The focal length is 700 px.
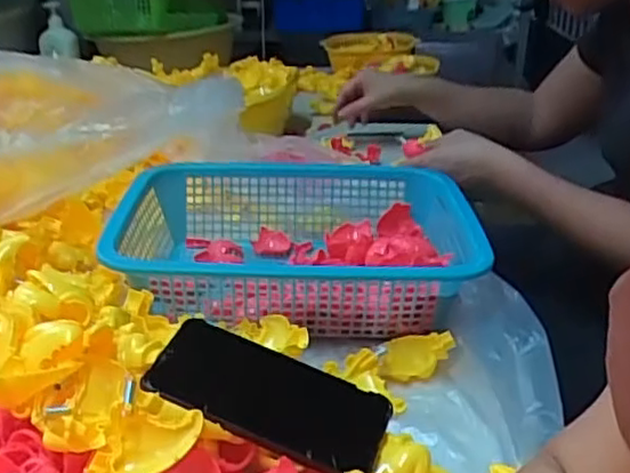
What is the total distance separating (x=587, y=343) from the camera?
829 mm

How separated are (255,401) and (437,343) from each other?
170 millimetres

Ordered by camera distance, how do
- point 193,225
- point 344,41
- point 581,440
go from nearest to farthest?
point 581,440 → point 193,225 → point 344,41

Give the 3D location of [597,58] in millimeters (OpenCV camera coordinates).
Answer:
(374, -235, 945)

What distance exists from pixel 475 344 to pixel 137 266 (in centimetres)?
28.3

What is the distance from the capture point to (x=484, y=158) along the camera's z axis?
2.825 ft

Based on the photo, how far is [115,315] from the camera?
0.644 metres

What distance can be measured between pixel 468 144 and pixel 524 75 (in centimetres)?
167.5

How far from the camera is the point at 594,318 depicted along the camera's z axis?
2.759 ft

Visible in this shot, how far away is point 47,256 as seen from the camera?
733 mm

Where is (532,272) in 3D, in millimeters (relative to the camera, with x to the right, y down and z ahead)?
(270, 45, 884)

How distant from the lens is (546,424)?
48.2 centimetres

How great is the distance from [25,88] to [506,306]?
27.90 inches

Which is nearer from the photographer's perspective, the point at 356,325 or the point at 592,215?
the point at 356,325

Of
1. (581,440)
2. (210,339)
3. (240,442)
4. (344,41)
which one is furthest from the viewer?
(344,41)

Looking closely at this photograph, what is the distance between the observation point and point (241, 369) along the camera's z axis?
0.509m

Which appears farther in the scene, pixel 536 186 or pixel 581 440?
pixel 536 186

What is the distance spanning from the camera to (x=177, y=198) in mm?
780

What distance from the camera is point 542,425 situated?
483 mm

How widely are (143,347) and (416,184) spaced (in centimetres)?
39.0

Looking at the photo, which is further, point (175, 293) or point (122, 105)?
point (122, 105)

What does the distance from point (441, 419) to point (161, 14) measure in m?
1.035

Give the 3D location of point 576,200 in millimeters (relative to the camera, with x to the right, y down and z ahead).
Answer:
(300, -41, 819)
